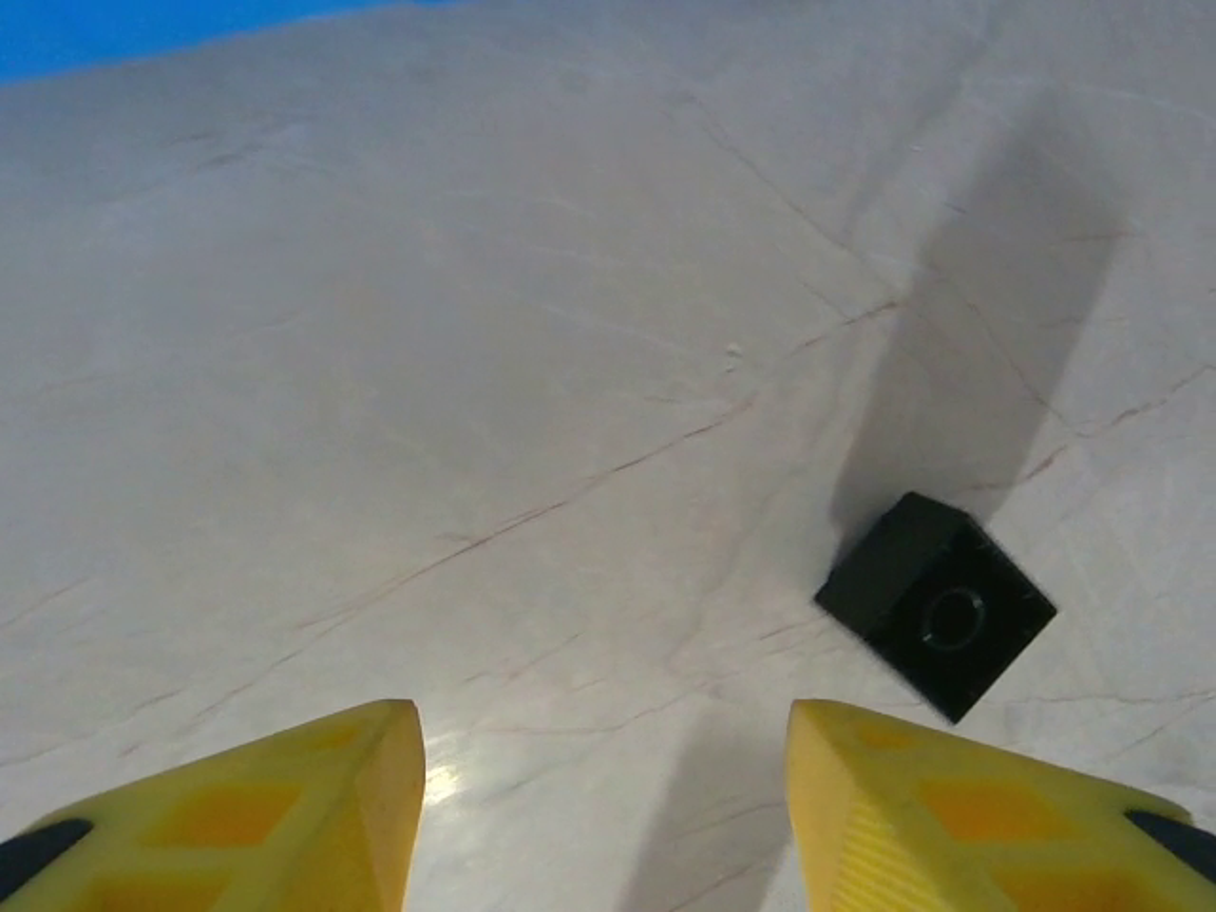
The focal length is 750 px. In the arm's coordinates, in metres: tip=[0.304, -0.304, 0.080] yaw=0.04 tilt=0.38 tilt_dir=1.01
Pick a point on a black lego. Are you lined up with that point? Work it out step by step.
Black lego: at (935, 605)
Going straight down, the gripper lands at: (536, 594)
Offset right in the image ≈ 0.073 m
Offset up in the image ≈ -0.001 m
Image right, in the arm's axes = (cos(yaw), sin(yaw)) = (cos(0.04), sin(0.04)) = (0.999, 0.040)
Image up, in the arm's axes = (-sin(yaw), cos(yaw)) = (-0.040, 0.999)
Move = offset right * image right + offset up * image up = 0.073 * (0.999, 0.040) + (-0.001) * (-0.040, 0.999) = (0.073, 0.002) m
Goal = tip + move = (0.304, -0.304) + (0.073, 0.002) = (0.377, -0.302) m
Length of the move = sqrt(0.073^2 + 0.002^2) = 0.073 m
Lined up (within 0.02 m)? 0.073 >= 0.02, so no
